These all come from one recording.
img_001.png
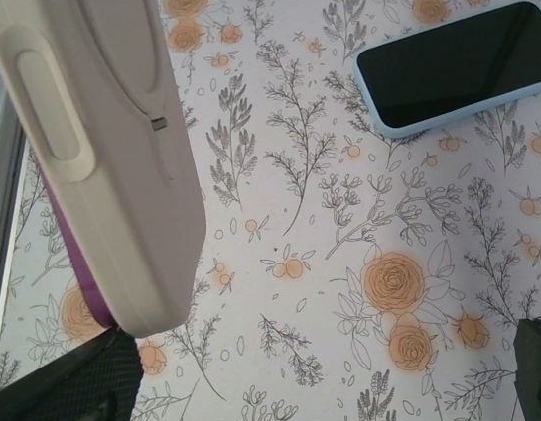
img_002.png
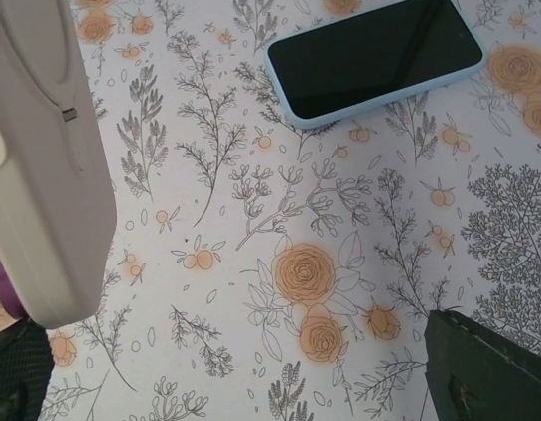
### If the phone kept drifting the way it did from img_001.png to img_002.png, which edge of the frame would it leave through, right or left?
left

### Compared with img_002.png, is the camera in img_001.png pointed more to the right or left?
left

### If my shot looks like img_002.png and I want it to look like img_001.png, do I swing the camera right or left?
left

